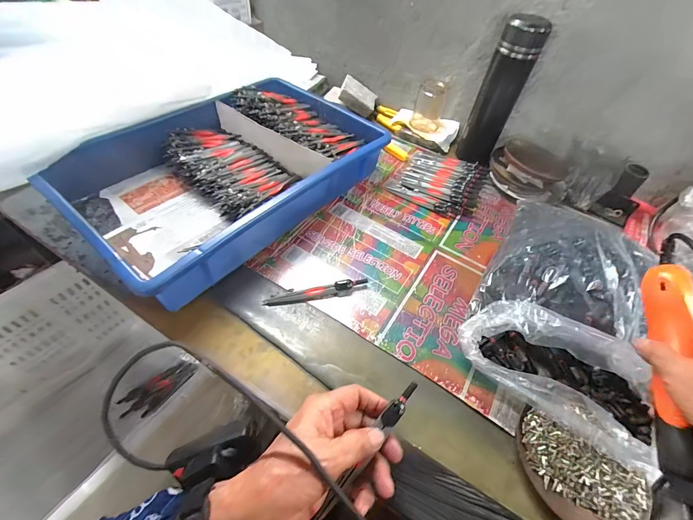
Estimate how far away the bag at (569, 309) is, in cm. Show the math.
Edges: (521, 204), (651, 481)
Actual size ≈ 36.7 cm
Size in the image = √((651 − 521)² + (481 − 204)²) = 306 px
Focal length ≈ 310 px
Depth = focal length × actual size / size in the image = 310 × 36.7 / 306 = 37.2 cm
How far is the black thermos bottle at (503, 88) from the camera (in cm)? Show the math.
Edges: (534, 15), (465, 160)
Actual size ≈ 27.2 cm
Size in the image = √((534 − 465)² + (160 − 15)²) = 161 px
Depth = focal length × actual size / size in the image = 310 × 27.2 / 161 = 52.4 cm
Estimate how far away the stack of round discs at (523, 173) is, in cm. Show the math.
Edges: (489, 169), (567, 169)
Actual size ≈ 14.0 cm
Size in the image = 567 − 489 = 78 px
Depth = focal length × actual size / size in the image = 310 × 14.0 / 78 = 55.6 cm
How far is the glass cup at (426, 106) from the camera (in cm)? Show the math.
Edges: (435, 80), (422, 132)
Actual size ≈ 10.8 cm
Size in the image = √((435 − 422)² + (132 − 80)²) = 54 px
Depth = focal length × actual size / size in the image = 310 × 10.8 / 54 = 62.0 cm
